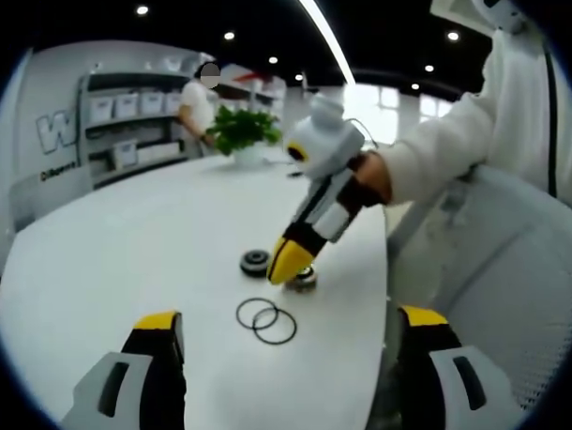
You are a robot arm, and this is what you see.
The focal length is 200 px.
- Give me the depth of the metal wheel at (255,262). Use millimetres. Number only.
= 243
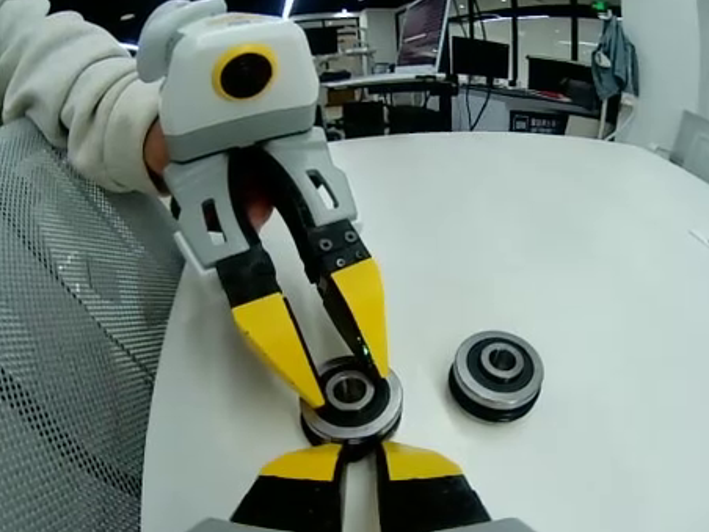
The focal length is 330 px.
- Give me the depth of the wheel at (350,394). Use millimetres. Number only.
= 124
